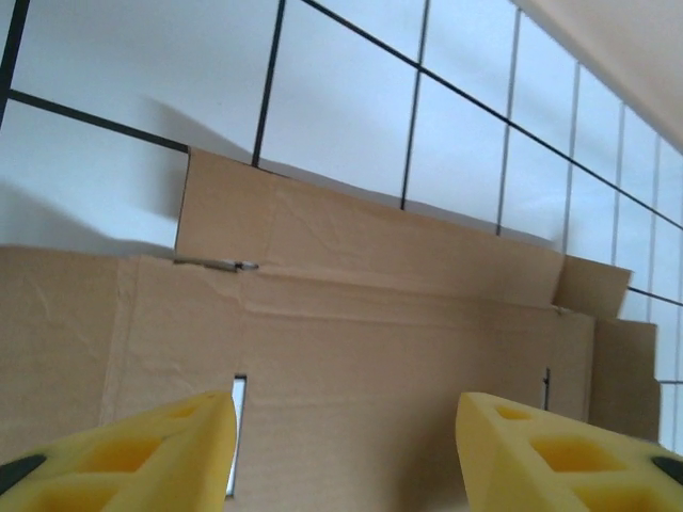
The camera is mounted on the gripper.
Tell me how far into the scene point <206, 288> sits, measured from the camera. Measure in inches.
roughly 7.6 inches
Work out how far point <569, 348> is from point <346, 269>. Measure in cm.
roughly 25.8 centimeters
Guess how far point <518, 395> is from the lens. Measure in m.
roughly 0.333 meters
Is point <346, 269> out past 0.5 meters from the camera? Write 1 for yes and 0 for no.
0
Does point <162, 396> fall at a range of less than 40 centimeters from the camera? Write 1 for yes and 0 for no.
1
